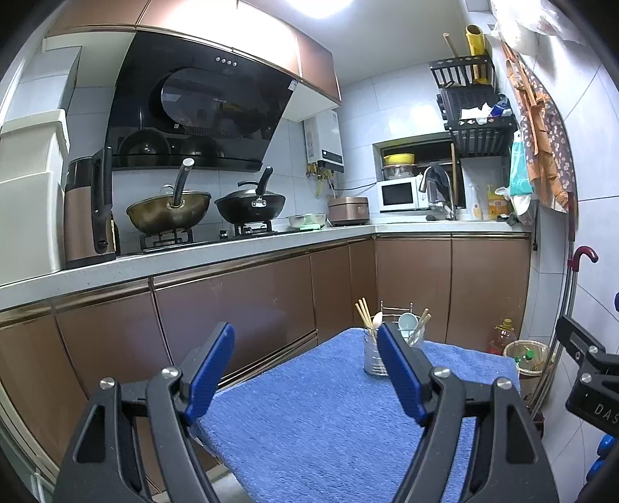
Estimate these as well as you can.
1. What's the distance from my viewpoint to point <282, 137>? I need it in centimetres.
I'd say 151.1 centimetres.
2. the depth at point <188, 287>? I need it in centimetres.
The depth is 52.3 centimetres.
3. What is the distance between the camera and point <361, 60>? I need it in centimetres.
Point <361, 60> sits about 137.2 centimetres away.
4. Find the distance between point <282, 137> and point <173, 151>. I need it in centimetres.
That's roughly 84.8 centimetres.
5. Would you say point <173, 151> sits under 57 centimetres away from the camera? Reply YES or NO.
NO
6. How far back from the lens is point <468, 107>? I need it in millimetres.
It's about 861 millimetres away.
